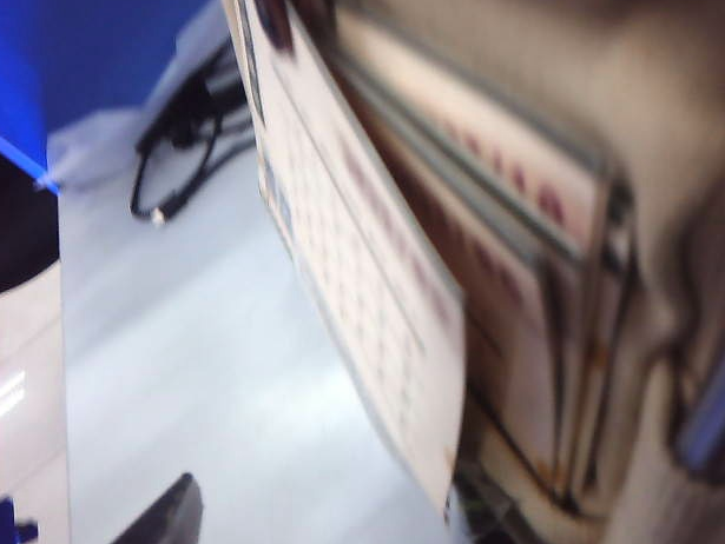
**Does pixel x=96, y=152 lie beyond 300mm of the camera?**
Yes.

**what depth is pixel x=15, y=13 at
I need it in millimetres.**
391

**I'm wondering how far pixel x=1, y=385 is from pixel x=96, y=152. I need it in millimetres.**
1966

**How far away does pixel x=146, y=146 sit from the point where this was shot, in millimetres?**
399

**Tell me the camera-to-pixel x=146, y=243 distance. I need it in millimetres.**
345

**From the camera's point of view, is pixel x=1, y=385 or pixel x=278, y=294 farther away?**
pixel x=1, y=385

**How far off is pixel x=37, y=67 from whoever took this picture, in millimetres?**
416

